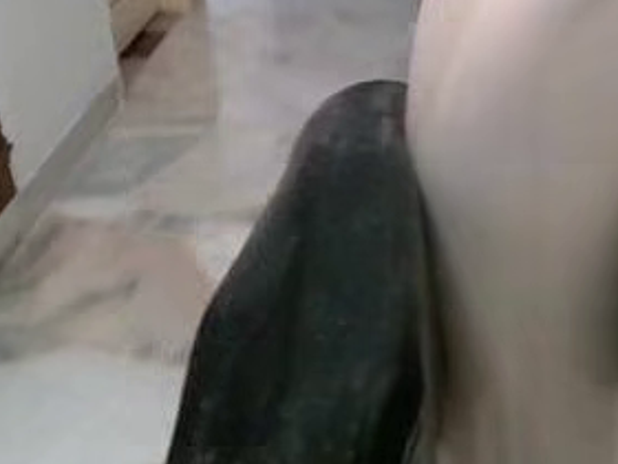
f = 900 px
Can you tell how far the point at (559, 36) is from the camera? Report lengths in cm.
I'd estimate 6.1 centimeters.

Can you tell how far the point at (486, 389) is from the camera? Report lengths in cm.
I'd estimate 8.1 centimeters.

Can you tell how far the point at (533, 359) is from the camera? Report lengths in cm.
I'd estimate 7.8 centimeters.

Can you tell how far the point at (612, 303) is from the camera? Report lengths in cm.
I'd estimate 7.5 centimeters.

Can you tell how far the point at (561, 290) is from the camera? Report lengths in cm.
I'd estimate 7.3 centimeters.

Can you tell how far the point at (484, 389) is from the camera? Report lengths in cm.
I'd estimate 8.2 centimeters.

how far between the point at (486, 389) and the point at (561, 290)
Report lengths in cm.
Just about 1.3 centimeters.

